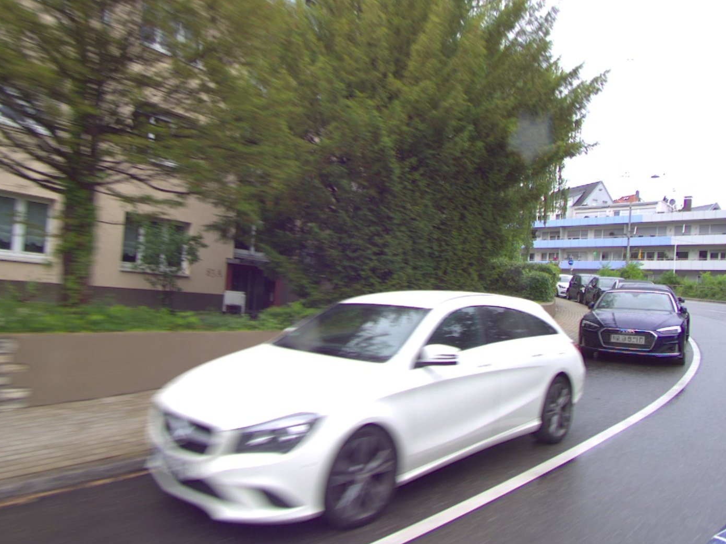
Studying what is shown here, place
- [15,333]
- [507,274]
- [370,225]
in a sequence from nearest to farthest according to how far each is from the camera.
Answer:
[15,333], [370,225], [507,274]

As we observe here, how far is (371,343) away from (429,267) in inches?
193

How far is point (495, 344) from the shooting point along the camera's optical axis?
4484 mm

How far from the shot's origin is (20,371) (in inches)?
190

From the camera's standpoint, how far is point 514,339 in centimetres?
472

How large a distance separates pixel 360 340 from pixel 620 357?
735 cm

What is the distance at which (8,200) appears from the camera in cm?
1062

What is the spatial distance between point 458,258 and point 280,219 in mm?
3713

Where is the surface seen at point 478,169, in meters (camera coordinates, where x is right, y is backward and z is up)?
(2.30, -10.71, 1.99)

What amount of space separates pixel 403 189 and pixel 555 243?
68450 millimetres

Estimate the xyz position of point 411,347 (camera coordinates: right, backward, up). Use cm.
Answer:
(45, -502, -70)

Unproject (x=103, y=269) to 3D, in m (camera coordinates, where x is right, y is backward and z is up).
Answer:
(-6.26, -12.00, 0.07)

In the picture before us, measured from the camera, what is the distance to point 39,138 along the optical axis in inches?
206

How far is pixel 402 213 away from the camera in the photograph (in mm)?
8952

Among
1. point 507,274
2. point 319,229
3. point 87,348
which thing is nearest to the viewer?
point 87,348

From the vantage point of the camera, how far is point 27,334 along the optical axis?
16.0 feet

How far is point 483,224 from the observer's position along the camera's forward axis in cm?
1107

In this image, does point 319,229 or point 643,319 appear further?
point 643,319

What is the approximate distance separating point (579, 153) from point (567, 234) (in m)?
66.1

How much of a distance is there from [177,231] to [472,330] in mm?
11094

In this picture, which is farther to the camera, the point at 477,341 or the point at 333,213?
the point at 333,213

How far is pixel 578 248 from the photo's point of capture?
7201cm

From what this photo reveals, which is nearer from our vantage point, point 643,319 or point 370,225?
point 370,225
